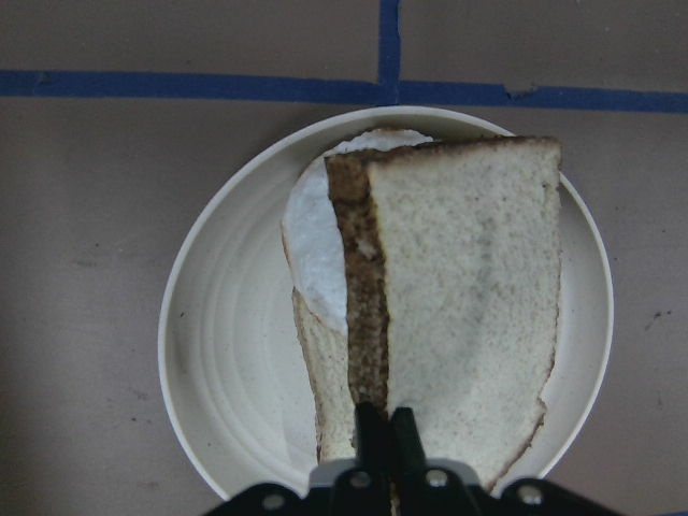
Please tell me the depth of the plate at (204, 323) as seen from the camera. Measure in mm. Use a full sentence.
The range from the camera to the plate at (204, 323) is 212 mm.
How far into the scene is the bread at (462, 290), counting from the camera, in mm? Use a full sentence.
The z-distance from the camera to the bread at (462, 290) is 154 mm.
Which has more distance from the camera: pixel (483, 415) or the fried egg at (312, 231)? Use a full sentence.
Of the fried egg at (312, 231) and pixel (483, 415), the more distant from the viewpoint is the fried egg at (312, 231).
